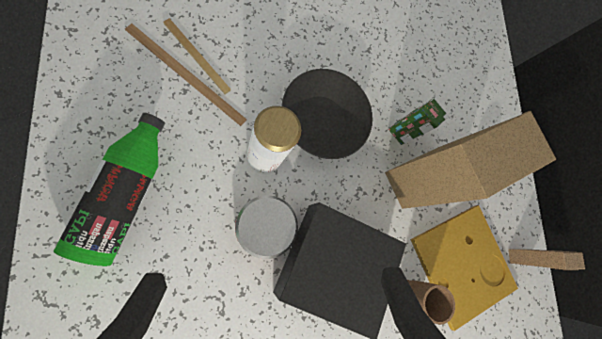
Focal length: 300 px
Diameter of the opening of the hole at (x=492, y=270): 5 centimeters
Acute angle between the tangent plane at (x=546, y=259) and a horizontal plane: 90 deg
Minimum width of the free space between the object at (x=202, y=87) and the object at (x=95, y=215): 7 centimeters
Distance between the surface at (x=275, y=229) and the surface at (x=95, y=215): 21 centimeters
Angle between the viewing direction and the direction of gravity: 17 deg
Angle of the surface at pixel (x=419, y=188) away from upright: 0 deg
